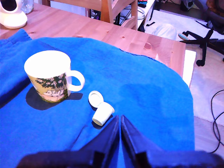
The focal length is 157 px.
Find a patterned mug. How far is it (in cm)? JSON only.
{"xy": [51, 77], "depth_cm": 27.8}
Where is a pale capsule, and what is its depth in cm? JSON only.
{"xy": [102, 114], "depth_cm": 30.0}
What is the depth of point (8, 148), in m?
0.261
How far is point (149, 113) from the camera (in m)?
0.331
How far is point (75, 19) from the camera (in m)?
0.601
